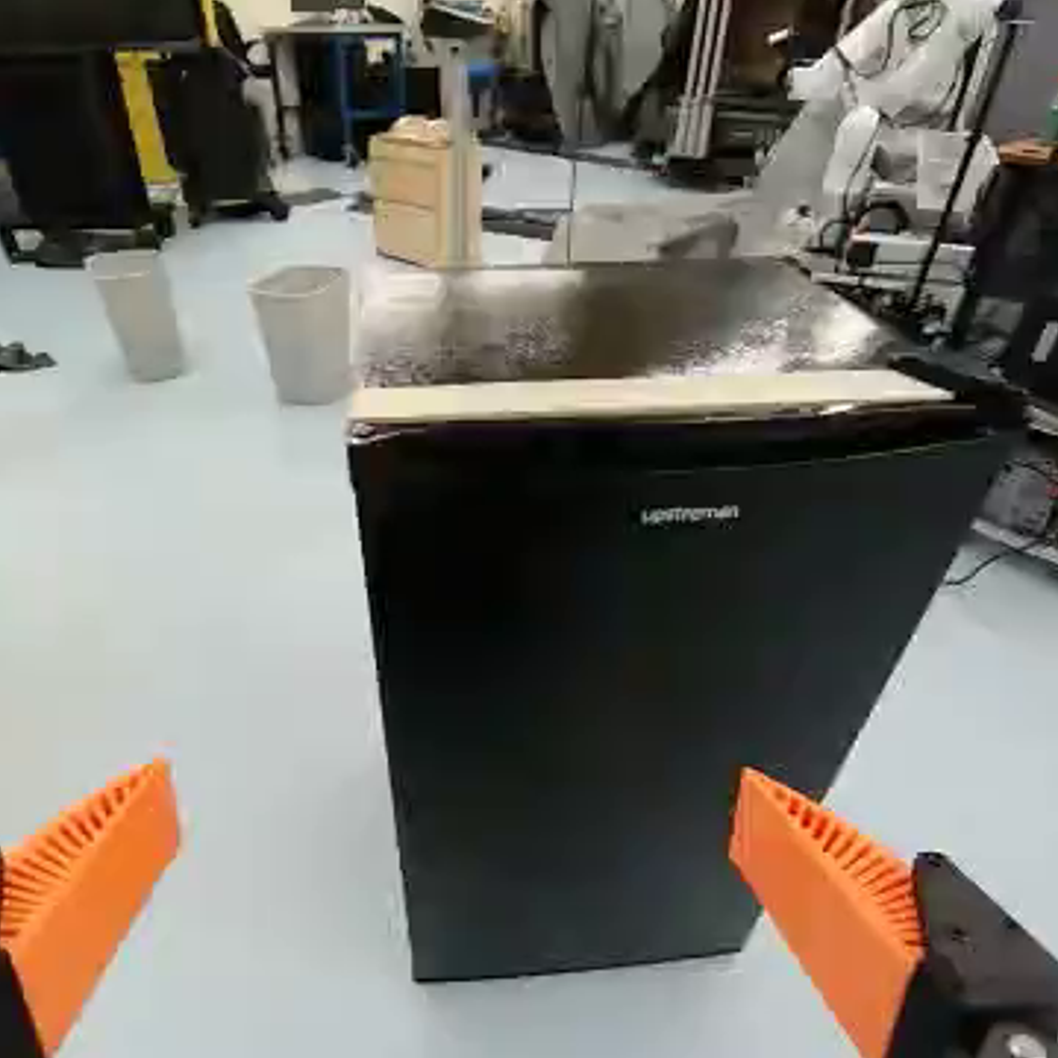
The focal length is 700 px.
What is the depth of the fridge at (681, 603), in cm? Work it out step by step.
Physical size ≈ 45.6 cm
Opposite edges: (374, 636), (941, 577)
Apparent size = √((941 − 374)² + (636 − 577)²) = 570 px
Depth = focal length × physical size / apparent size = 700 × 45.6 / 570 = 56.0 cm
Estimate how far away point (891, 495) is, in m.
0.504
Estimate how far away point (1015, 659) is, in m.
1.454
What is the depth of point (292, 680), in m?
1.405
